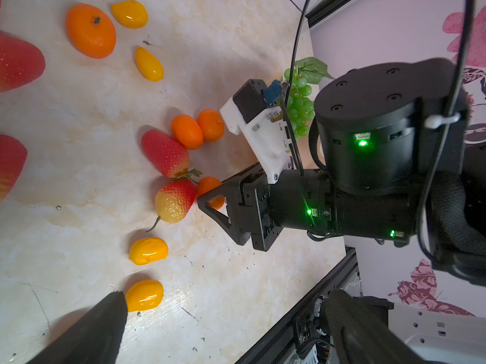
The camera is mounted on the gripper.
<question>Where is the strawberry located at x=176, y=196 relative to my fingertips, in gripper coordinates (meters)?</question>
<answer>The gripper should go 0.051 m to the left, 0.027 m down and 0.138 m forward.</answer>
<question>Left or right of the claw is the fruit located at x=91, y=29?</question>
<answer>Left, judging by the image.</answer>
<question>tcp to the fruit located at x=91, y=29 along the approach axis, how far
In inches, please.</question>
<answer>Something like 6.8 in.</answer>
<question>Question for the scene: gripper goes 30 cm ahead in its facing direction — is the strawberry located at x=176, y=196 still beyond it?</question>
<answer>no</answer>
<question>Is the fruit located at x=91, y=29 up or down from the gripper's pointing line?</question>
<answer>In the gripper's own frame, pointing straight at the fruit located at x=91, y=29 requires the gripper to move up.</answer>
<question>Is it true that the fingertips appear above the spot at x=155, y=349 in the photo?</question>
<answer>Yes.</answer>
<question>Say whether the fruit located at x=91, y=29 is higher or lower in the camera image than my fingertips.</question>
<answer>The fruit located at x=91, y=29 is higher in the camera image.</answer>
